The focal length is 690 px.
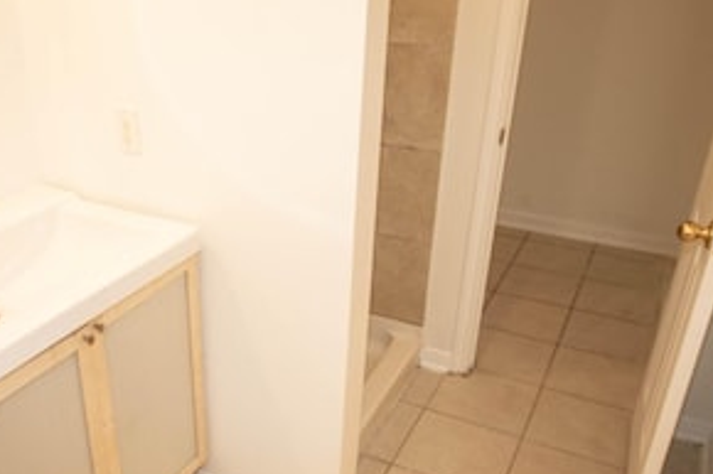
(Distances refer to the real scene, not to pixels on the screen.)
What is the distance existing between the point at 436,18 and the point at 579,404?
1.34 meters

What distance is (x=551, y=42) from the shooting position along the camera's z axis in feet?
11.5

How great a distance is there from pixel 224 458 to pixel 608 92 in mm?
2554

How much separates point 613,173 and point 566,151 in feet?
0.77

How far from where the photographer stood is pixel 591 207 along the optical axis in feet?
12.1

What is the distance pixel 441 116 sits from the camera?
2.32 m

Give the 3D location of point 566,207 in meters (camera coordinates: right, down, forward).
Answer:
(1.02, -0.14, 3.73)

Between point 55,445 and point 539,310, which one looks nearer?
point 55,445

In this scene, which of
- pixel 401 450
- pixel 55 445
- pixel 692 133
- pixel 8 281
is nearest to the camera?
pixel 55 445

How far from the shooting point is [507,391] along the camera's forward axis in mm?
2488

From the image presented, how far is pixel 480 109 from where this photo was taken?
221 centimetres

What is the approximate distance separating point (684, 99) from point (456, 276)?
1595mm

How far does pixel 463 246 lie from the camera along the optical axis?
239 centimetres

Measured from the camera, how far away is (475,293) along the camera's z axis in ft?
8.11

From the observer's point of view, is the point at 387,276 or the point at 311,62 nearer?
the point at 311,62

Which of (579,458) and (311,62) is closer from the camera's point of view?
(311,62)

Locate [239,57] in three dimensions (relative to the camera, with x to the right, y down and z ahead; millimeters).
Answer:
(-244, -360, 1402)

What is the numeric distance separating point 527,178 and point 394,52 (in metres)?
1.65

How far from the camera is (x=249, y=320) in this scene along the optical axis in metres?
1.64

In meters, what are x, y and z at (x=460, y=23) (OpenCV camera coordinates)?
(0.29, -0.63, 2.18)

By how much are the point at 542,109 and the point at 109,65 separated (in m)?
2.54

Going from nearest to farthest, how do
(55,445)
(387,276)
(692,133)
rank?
(55,445) < (387,276) < (692,133)

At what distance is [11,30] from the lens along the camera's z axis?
1593 mm
